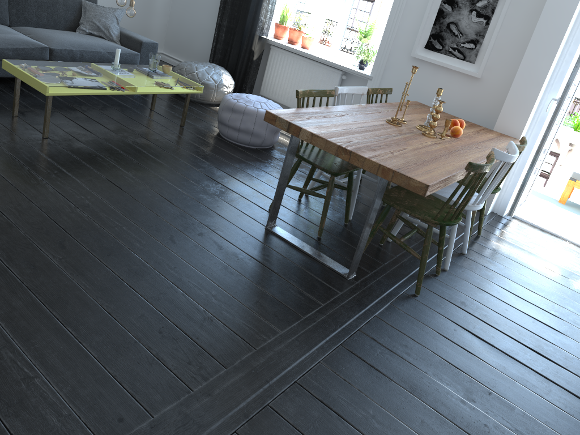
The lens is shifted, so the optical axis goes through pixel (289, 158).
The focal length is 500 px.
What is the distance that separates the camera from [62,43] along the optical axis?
4530 mm

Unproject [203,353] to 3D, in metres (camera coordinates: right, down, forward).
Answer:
(-0.34, 0.76, 1.95)

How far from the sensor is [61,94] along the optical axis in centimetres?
332

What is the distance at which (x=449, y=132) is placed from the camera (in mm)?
3632

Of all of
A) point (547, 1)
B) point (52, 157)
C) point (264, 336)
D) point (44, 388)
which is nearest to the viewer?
point (44, 388)

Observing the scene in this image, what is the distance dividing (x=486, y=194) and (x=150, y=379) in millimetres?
2234

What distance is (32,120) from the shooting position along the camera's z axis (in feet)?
12.0

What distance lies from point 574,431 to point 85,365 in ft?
6.49

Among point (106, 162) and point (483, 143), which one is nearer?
point (106, 162)

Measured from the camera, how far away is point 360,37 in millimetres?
5344

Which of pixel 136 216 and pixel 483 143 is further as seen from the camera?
pixel 483 143

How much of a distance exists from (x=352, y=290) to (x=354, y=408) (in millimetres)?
809

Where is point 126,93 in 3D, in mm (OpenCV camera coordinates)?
(-1223, -484, 3721)

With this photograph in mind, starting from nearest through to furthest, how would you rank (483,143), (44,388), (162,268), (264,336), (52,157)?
(44,388)
(264,336)
(162,268)
(52,157)
(483,143)

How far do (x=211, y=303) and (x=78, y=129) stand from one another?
6.98 ft

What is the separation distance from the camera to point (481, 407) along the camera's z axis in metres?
2.07

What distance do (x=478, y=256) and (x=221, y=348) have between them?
218 centimetres

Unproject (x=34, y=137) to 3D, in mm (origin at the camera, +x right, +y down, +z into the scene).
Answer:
(-1743, -141, 3407)

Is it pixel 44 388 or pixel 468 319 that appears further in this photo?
pixel 468 319

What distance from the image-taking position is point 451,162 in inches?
111

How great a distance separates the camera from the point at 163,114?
462 centimetres

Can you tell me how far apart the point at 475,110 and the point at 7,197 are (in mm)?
3725

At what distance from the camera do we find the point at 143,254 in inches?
96.8
